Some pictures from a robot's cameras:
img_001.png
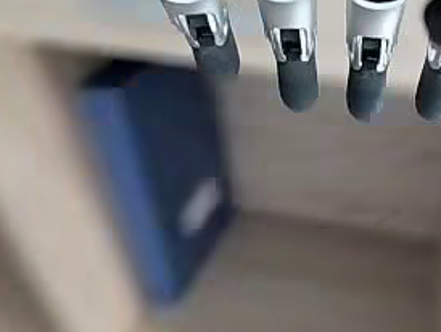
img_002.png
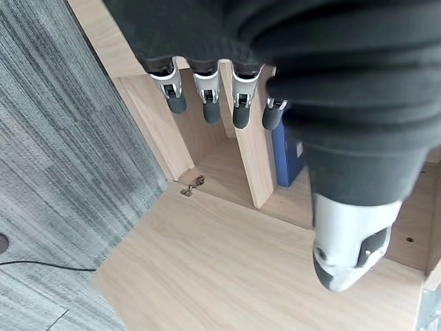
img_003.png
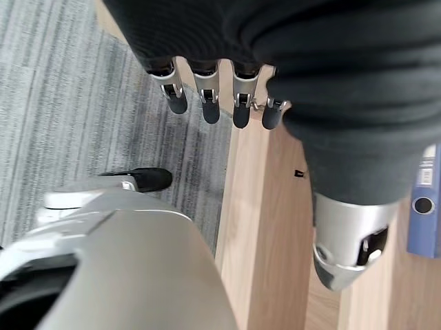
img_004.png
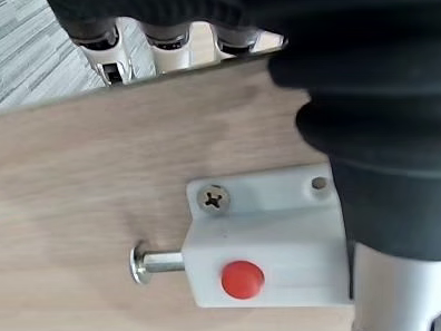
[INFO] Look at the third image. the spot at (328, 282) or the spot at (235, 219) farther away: the spot at (235, 219)
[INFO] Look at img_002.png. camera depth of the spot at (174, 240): 64.6 cm
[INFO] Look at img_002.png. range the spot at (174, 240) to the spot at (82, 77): 52.5 cm
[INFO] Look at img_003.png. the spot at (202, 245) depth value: 15.5 cm
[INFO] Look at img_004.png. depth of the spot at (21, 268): 10.5 cm
